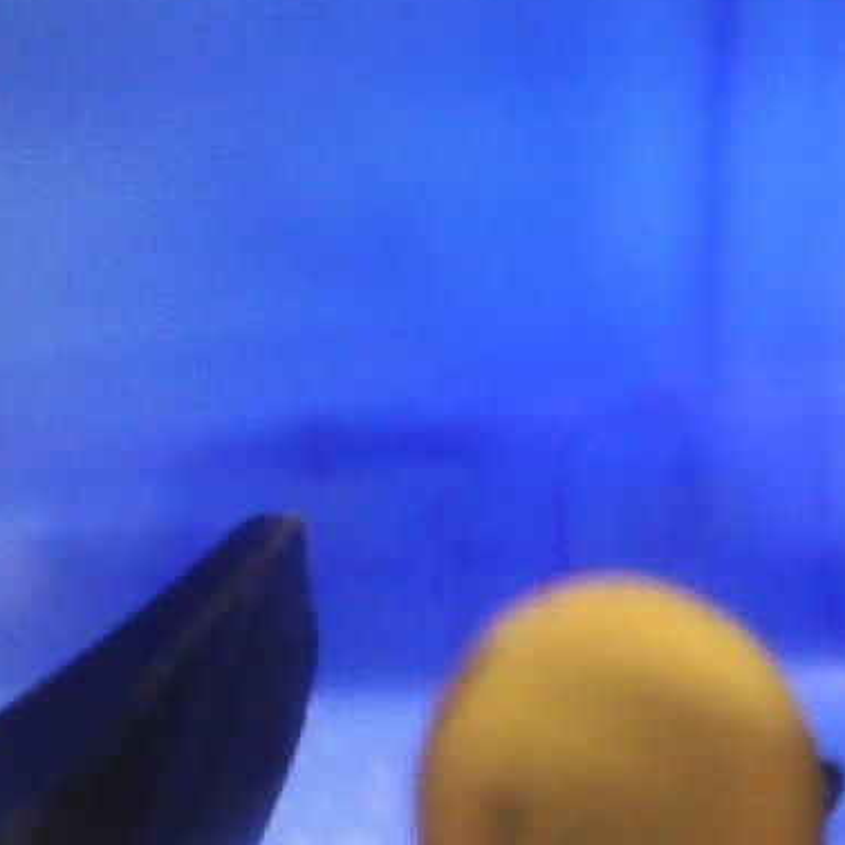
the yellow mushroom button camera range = 105 millimetres.
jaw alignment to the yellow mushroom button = 0 millimetres to the right, 5 millimetres down.
